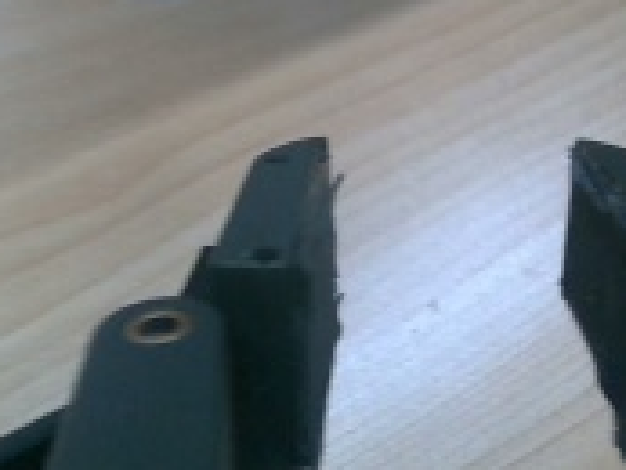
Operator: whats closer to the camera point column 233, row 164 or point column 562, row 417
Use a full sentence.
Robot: Of point column 233, row 164 and point column 562, row 417, the one in front from the camera's view is point column 562, row 417.
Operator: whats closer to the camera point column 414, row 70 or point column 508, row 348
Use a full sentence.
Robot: Of point column 414, row 70 and point column 508, row 348, the one in front from the camera's view is point column 508, row 348.
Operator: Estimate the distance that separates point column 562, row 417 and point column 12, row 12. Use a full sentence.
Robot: The distance of point column 562, row 417 from point column 12, row 12 is about 19.6 centimetres.
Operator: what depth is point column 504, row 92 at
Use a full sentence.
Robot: Relative to the camera, point column 504, row 92 sits at a depth of 24.1 centimetres.
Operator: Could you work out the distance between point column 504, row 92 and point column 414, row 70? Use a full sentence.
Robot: The actual distance between point column 504, row 92 and point column 414, row 70 is close to 2.9 centimetres.
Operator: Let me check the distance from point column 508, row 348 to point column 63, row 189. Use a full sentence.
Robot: A straight line from point column 508, row 348 to point column 63, row 189 would be 12.2 centimetres long.
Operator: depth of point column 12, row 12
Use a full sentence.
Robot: Along the camera's viewing axis, point column 12, row 12 is 24.5 centimetres out.
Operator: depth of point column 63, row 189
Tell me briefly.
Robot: The depth of point column 63, row 189 is 21.3 centimetres.
